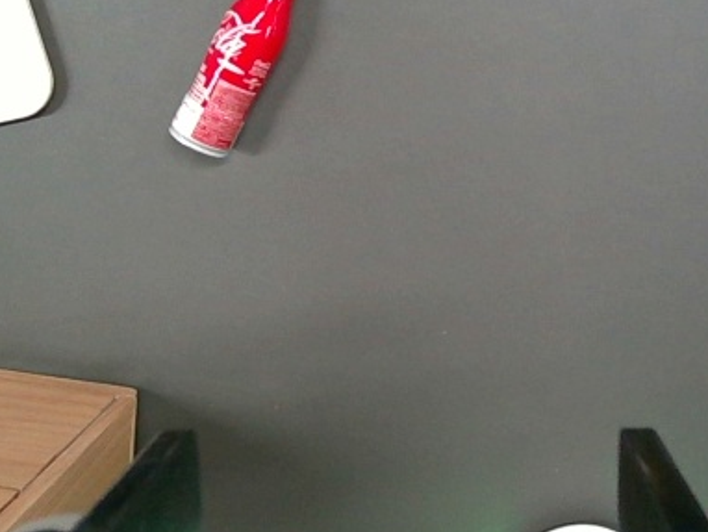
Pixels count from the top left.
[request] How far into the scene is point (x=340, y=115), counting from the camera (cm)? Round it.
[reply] 63 centimeters
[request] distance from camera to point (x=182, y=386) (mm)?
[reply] 724 millimeters
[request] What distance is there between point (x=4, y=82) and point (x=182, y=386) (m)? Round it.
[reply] 0.32 meters
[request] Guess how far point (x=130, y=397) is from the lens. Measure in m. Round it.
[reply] 0.72 meters
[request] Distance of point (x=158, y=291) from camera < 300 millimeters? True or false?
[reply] False
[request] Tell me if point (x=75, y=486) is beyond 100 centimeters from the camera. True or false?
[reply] False
